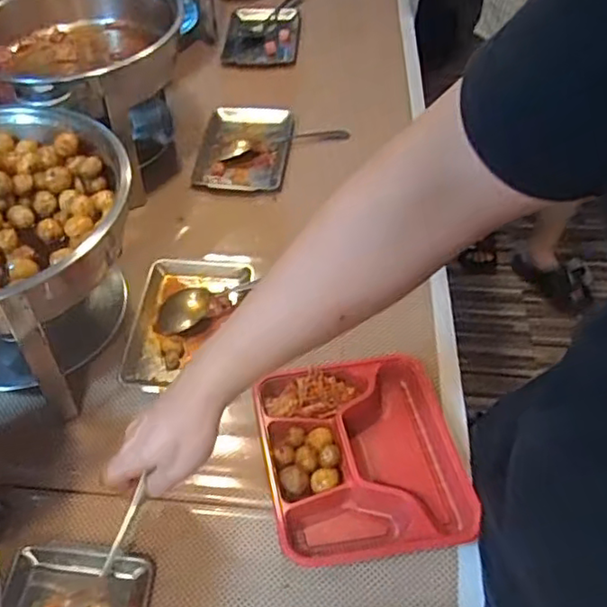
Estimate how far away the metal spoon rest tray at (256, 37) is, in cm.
122.3
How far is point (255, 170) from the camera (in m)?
0.986
